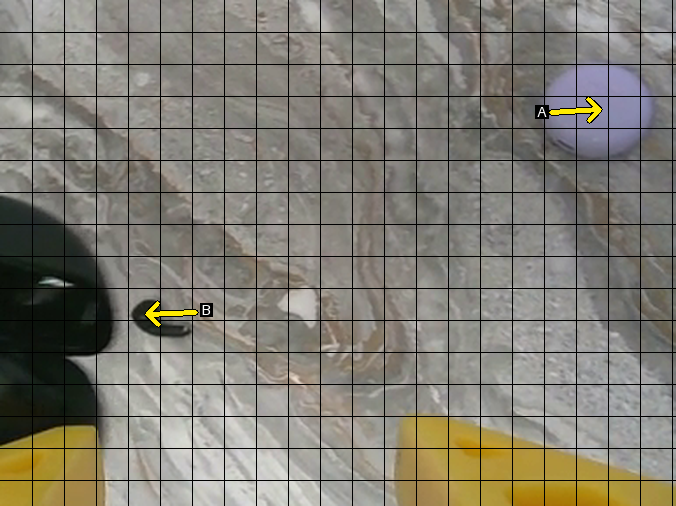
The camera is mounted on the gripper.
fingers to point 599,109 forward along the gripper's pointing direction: 24.8 cm.
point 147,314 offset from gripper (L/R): 5.1 cm left.
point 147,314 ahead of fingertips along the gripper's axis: 22.6 cm.
